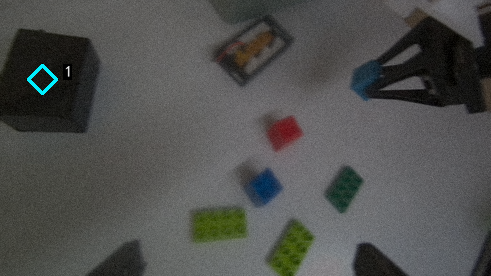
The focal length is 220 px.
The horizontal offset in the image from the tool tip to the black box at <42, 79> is 22 centimetres left.
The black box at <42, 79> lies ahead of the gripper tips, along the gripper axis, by 17 centimetres.
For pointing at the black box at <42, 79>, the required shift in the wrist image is up.
